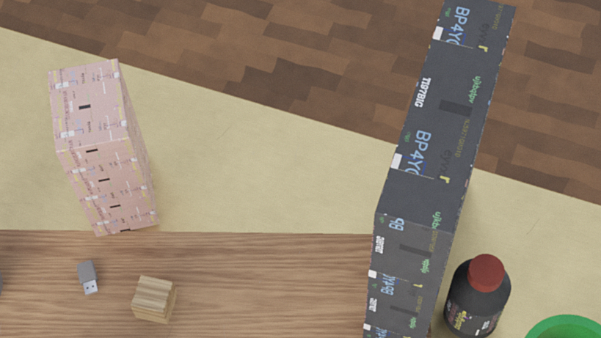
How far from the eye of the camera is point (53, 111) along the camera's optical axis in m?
0.82

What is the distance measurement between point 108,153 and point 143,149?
0.388 ft

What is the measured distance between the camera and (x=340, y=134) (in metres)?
1.00

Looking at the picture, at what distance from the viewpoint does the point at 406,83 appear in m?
1.79

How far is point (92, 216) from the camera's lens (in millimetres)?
911

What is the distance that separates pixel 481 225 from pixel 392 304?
8.21 inches

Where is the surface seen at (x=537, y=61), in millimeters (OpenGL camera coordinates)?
(448, 204, -1812)

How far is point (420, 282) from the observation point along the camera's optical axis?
0.72m

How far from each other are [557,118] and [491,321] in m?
0.97

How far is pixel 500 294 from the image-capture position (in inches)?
32.29

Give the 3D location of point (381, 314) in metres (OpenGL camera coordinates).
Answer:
(0.067, -0.122, -0.800)

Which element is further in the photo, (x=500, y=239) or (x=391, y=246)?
(x=500, y=239)

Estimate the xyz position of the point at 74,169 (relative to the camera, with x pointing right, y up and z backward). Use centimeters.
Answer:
(-19.6, 0.0, -83.2)

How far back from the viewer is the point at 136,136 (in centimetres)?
88.4

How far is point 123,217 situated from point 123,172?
0.08 m

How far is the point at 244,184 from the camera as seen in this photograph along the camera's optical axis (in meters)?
0.97

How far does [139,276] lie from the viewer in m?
0.93

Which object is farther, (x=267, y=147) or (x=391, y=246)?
(x=267, y=147)

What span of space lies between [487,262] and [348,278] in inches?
6.22

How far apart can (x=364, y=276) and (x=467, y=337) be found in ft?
0.37
